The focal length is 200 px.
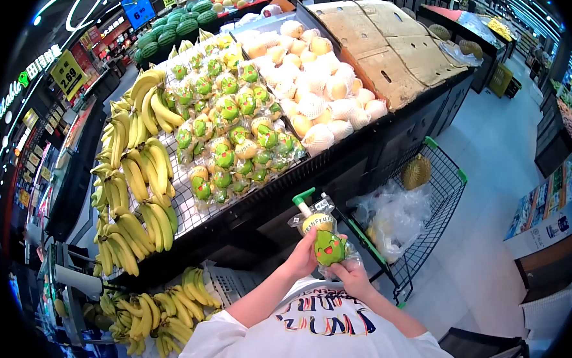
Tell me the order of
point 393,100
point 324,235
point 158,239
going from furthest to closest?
1. point 393,100
2. point 158,239
3. point 324,235

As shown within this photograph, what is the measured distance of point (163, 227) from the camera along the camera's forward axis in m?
0.625

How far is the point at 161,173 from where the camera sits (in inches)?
24.99

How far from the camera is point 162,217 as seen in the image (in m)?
0.628

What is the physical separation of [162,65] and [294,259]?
1141 millimetres

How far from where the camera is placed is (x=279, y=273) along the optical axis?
40.4 centimetres

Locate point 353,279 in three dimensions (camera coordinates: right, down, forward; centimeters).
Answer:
(14.2, 21.8, 37.1)

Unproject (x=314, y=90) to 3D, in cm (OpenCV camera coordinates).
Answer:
(10.8, -34.4, 71.4)

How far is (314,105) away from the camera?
0.693 m

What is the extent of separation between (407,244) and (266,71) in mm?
982

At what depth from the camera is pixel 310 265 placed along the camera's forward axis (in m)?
0.439

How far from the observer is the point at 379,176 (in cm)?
142.5

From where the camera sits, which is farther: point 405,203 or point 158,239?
point 405,203

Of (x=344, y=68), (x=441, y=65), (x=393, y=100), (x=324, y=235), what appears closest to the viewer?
(x=324, y=235)

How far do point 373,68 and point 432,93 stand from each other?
16.22 inches

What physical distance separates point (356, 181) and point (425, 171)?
1.408ft

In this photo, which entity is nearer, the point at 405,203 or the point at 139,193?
the point at 139,193

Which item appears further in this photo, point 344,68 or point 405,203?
point 405,203

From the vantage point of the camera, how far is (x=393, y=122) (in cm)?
84.4

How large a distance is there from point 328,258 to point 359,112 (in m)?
0.575

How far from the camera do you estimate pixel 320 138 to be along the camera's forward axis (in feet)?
2.217

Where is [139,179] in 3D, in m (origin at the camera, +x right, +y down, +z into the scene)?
(-0.601, 0.005, 0.649)

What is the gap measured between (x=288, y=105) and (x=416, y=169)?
79.6 cm
